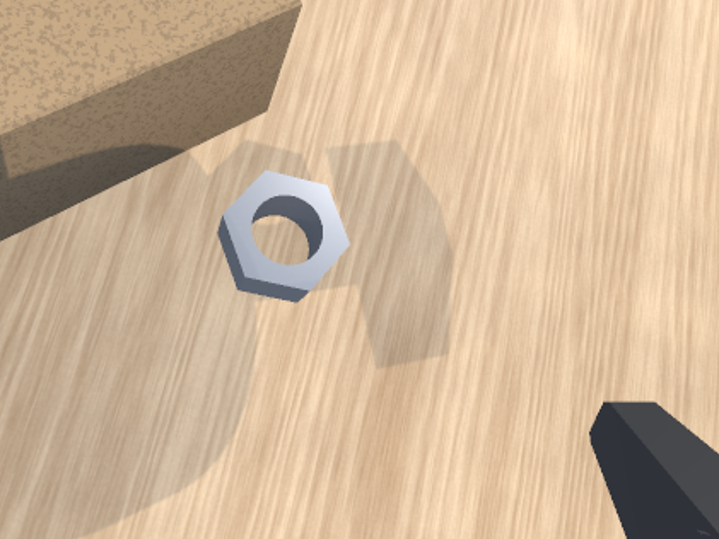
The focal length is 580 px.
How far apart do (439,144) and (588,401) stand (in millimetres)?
79

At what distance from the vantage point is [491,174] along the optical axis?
16.9cm

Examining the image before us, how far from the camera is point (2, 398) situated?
0.115m

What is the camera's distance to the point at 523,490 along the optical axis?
148 mm

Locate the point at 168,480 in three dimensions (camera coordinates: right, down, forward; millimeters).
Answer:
(-42, 46, 121)

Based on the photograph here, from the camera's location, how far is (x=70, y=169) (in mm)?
114

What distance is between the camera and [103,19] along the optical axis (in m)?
0.099

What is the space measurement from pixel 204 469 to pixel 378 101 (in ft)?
0.346

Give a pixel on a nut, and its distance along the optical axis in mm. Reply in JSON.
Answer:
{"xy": [296, 208], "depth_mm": 139}

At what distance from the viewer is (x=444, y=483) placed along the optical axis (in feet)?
0.465

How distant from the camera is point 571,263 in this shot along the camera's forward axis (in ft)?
0.556

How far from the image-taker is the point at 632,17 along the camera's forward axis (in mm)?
201

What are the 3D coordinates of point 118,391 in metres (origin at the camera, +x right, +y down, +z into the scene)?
(-0.053, 0.027, 0.123)
